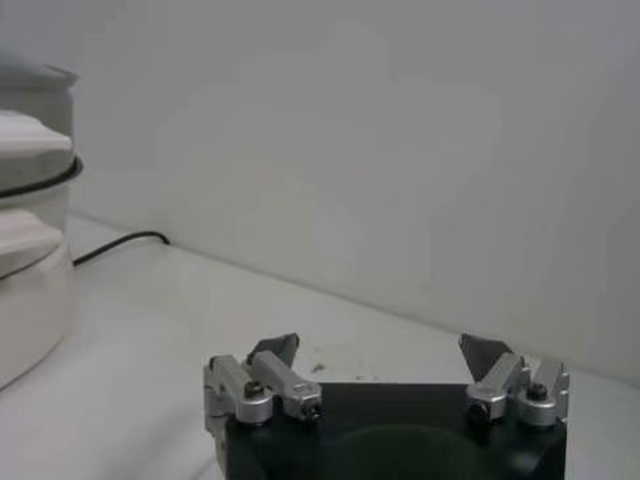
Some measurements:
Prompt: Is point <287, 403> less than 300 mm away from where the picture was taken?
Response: Yes

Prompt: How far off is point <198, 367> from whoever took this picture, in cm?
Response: About 37.8 cm from the camera.

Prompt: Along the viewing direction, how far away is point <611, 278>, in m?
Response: The camera is 0.429 m from point <611, 278>.

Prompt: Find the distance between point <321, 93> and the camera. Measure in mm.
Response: Roughly 512 mm.

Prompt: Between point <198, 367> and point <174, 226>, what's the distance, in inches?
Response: It's about 12.2 in.

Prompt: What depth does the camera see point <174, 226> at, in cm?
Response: Its depth is about 63.9 cm.

